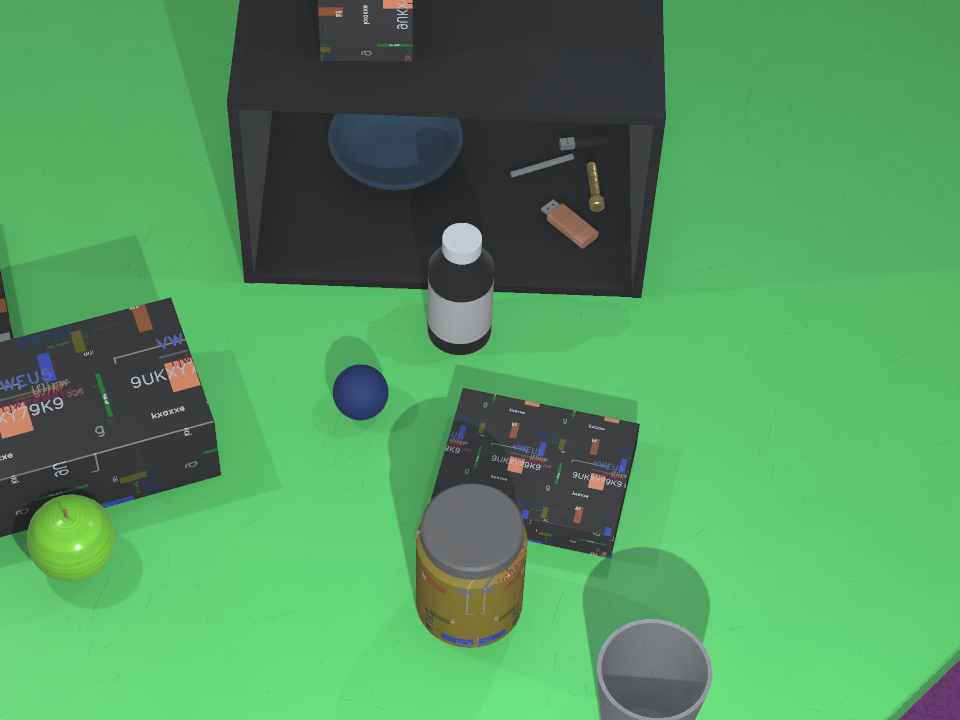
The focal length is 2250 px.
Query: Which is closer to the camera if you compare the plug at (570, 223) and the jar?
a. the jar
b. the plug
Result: a
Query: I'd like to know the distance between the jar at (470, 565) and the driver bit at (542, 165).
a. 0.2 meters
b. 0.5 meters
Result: b
